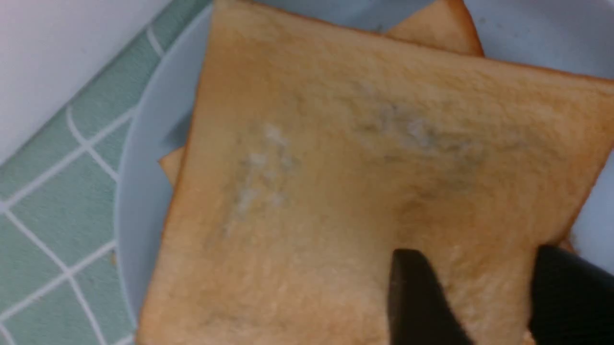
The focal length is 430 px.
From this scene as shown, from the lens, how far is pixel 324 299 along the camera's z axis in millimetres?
122

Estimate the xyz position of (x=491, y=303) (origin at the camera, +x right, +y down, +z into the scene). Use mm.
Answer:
(46, 32, 110)

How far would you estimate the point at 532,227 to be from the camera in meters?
0.107

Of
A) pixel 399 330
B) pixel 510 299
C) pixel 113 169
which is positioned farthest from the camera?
pixel 113 169

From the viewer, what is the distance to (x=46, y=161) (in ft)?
0.603

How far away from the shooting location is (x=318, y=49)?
0.384 feet

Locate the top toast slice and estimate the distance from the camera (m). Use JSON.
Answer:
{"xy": [346, 158], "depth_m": 0.118}

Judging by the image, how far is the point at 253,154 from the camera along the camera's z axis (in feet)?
0.400

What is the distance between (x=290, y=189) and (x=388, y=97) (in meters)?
0.037

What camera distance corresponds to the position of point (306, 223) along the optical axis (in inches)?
4.79

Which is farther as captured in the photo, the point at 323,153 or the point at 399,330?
the point at 323,153

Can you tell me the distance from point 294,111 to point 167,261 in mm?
59

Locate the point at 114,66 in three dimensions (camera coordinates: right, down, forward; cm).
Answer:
(-7.7, -4.4, 17.1)

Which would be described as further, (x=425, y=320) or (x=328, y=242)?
(x=328, y=242)

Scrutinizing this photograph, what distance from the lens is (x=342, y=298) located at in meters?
0.121

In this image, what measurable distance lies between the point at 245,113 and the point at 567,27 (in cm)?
10.0

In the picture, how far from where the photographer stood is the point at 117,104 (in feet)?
0.561
